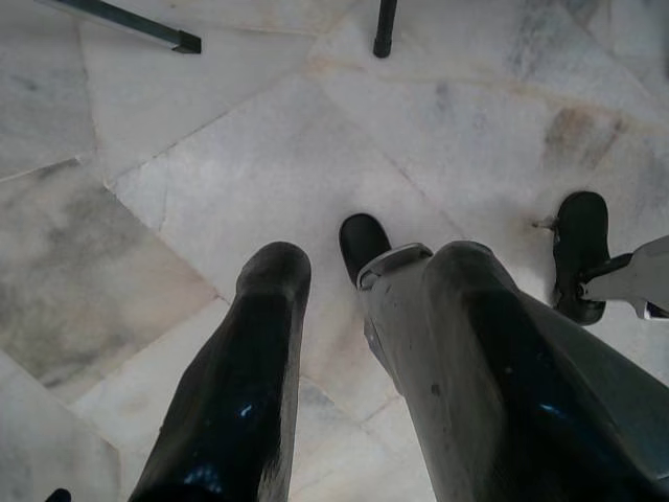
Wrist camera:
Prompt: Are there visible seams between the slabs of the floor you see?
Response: Yes, there are.

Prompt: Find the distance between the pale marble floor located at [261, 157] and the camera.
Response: 58.6 centimetres

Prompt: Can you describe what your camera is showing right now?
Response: I'm looking down at a pale marble floor, with two dark, glossy gripper fingers in front, black foot-like pieces near grey parts on the right, and dark leg ends at the top.

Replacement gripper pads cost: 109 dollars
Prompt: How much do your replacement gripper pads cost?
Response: The replacement gripper pads cost 109 dollars.

